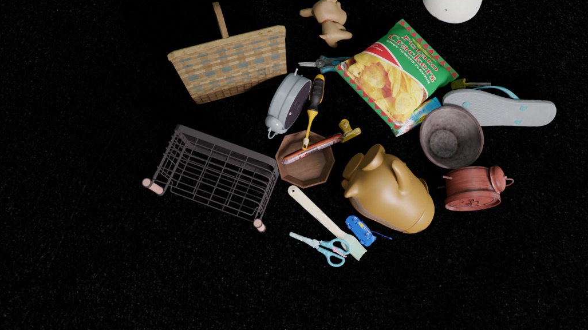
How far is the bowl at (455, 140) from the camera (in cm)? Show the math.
Edges: (451, 105), (451, 169)
Actual span across the view ≈ 14.6 cm
Span in the image = 169 - 105 = 64 px
Focal length ≈ 530 px
Depth = focal length × actual span / span in the image = 530 × 14.6 / 64 = 120.9 cm
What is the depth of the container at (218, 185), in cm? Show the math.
Edges: (142, 182), (265, 227)
Actual span across the view ≈ 26.5 cm
Span in the image = √((265 - 142)² + (227 - 182)²) = 131 px
Depth = focal length × actual span / span in the image = 530 × 26.5 / 131 = 107.2 cm
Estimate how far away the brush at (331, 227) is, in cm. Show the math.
Edges: (290, 185), (362, 256)
Actual span across the view ≈ 21.8 cm
Span in the image = √((362 - 290)² + (256 - 185)²) = 101 px
Depth = focal length × actual span / span in the image = 530 × 21.8 / 101 = 114.4 cm
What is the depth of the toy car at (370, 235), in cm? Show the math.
Edges: (351, 215), (390, 240)
Actual span across the view ≈ 10.2 cm
Span in the image = √((390 - 351)² + (240 - 215)²) = 46 px
Depth = focal length × actual span / span in the image = 530 × 10.2 / 46 = 117.5 cm
